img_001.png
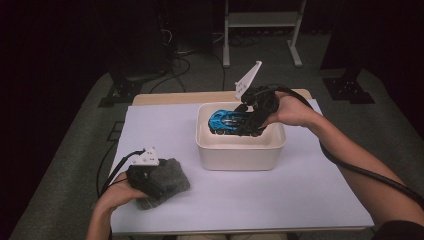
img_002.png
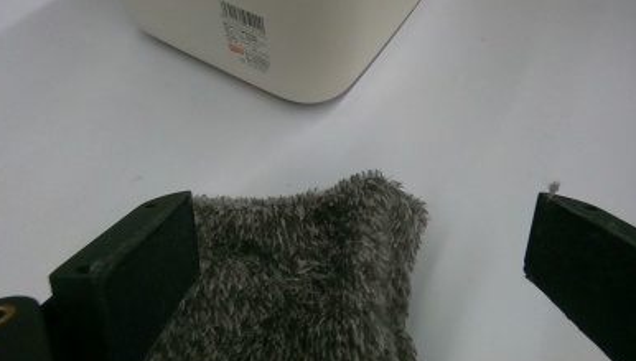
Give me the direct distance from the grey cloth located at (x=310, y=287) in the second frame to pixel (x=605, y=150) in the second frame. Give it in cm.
20.1 cm.
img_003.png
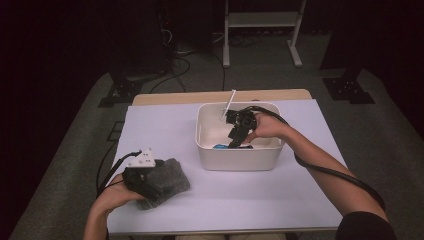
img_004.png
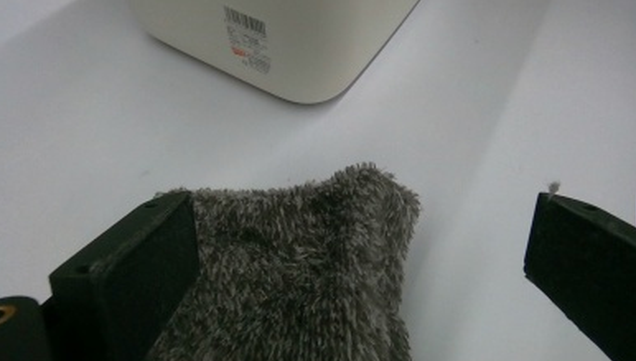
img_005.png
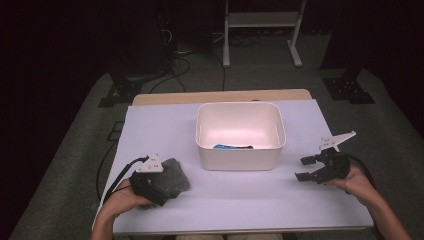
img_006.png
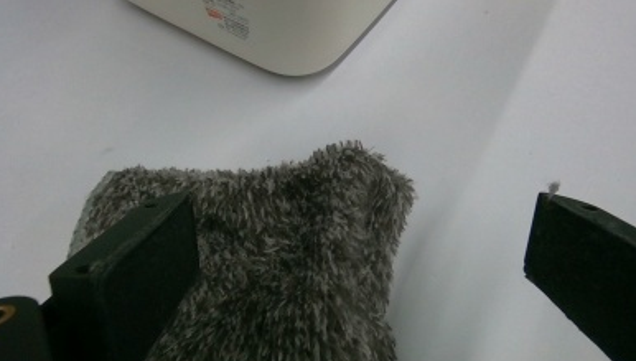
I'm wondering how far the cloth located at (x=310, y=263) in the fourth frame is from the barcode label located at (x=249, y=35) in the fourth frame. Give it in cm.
12.5 cm.
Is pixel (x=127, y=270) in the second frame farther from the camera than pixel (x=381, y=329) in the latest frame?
No.
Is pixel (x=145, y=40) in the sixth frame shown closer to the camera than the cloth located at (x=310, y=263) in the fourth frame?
No.
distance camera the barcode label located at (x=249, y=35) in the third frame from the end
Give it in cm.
19.2 cm.
